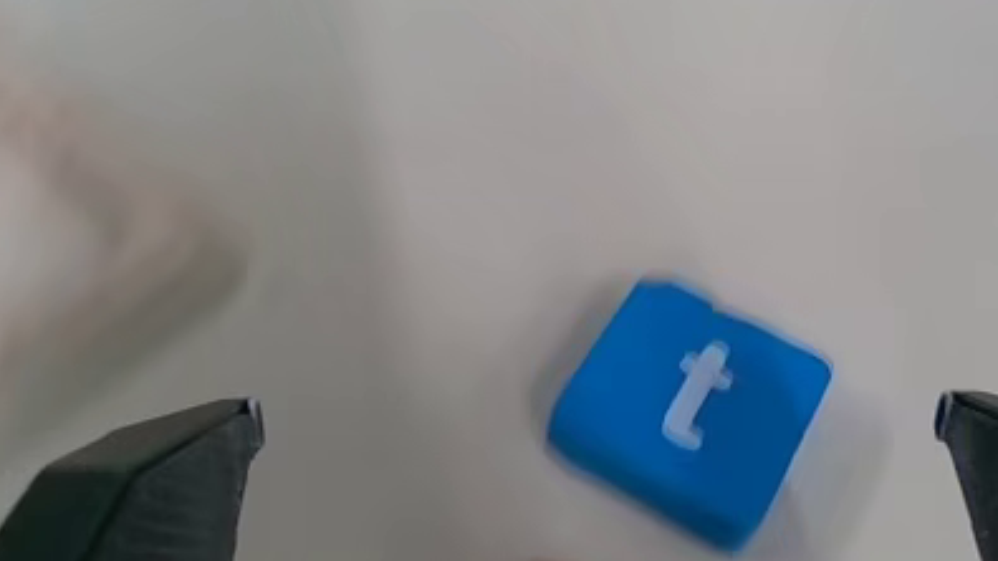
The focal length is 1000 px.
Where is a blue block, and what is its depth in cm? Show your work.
Location: (691, 400)
Opposite edges: (587, 359), (790, 462)
Apparent size = sqrt((790 - 587)^2 + (462 - 359)^2) = 228 px
Actual size ≈ 3.1 cm
Depth = focal length * actual size / apparent size = 1000 * 3.1 / 228 = 13.6 cm
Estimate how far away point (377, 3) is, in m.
0.19
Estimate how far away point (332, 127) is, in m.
0.17
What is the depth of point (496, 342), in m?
0.14
